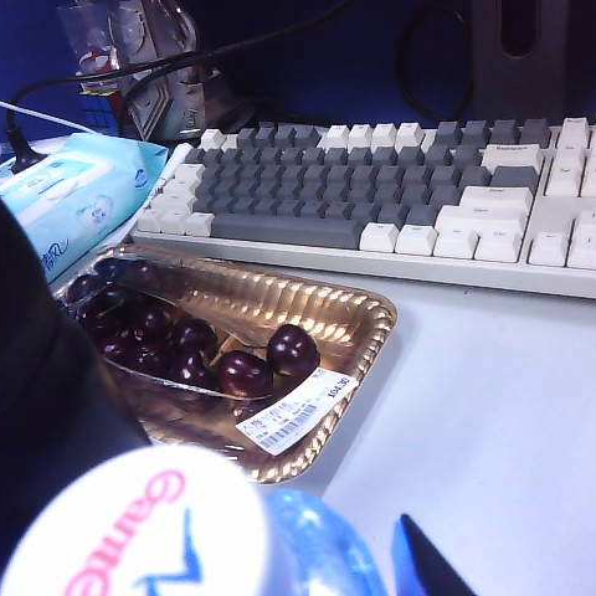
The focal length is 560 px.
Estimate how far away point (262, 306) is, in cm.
37.0
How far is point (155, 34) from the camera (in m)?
0.524
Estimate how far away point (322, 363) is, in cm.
32.3
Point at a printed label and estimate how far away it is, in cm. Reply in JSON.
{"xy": [282, 422], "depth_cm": 28.1}
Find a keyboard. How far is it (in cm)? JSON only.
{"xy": [566, 210], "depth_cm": 32.7}
